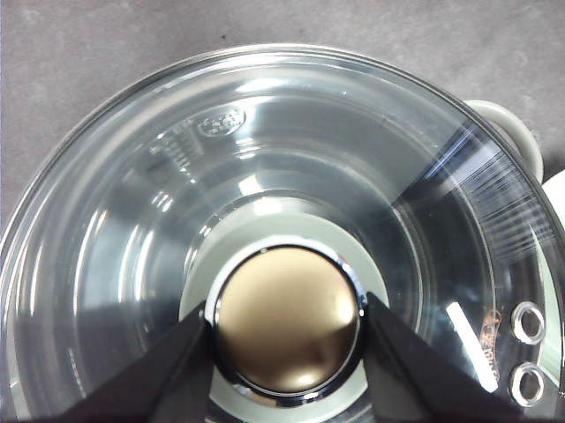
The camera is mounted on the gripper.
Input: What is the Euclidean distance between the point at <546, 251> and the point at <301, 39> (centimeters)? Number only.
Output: 27.0
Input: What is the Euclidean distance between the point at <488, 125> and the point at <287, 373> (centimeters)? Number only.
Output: 14.6
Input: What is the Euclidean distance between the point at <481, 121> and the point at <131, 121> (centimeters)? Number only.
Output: 15.9
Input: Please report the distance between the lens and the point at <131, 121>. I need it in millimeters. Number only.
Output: 181
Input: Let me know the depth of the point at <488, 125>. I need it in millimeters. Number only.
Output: 186
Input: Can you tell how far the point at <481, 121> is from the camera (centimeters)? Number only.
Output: 18.6
